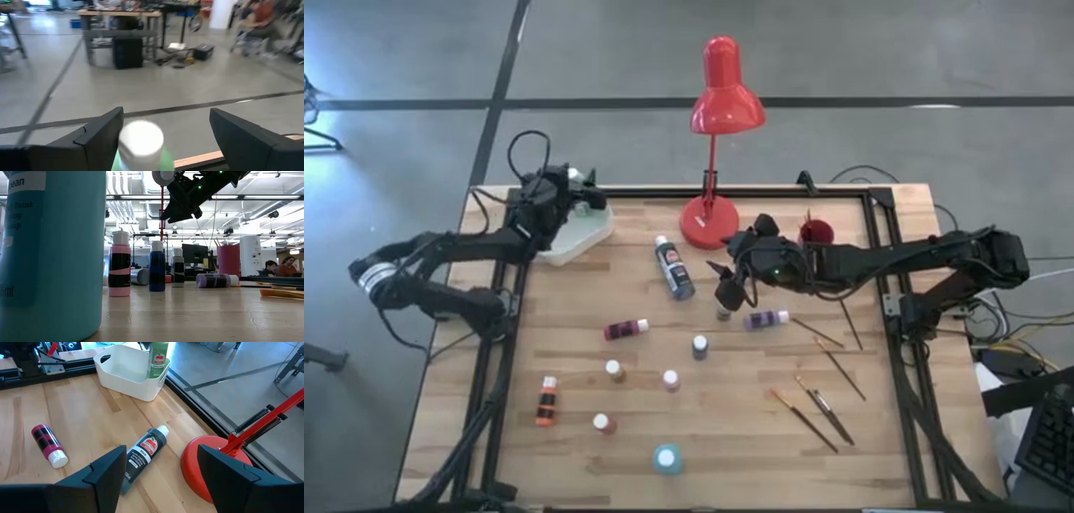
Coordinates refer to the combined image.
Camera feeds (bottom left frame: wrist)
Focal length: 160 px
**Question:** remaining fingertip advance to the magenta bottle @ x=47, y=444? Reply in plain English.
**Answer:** Measured along the approach axis, the fingertips are short of the magenta bottle @ x=47, y=444 by 159 millimeters.

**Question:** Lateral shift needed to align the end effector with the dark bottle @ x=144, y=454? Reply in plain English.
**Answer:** The off-center distance of the dark bottle @ x=144, y=454 from the gripper centerline is 24 millimeters left.

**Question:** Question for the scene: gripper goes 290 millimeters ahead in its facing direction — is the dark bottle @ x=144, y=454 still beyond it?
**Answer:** no

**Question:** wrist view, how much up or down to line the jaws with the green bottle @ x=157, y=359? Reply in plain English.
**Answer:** From the hand camera's perspective, the green bottle @ x=157, y=359 is offset from the gripper centerline by 78 millimeters up.

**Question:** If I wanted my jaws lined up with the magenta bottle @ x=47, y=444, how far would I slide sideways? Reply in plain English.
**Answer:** For the fingers to line up with the magenta bottle @ x=47, y=444, the hand should shift 204 millimeters left.

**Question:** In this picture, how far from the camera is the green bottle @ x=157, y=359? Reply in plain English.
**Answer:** The photo places the green bottle @ x=157, y=359 at a depth of 419 millimeters.

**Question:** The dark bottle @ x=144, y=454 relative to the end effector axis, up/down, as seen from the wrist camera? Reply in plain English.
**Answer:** The gripper-frame vertical offset from the gripper line to the dark bottle @ x=144, y=454 comes out to 91 millimeters down.

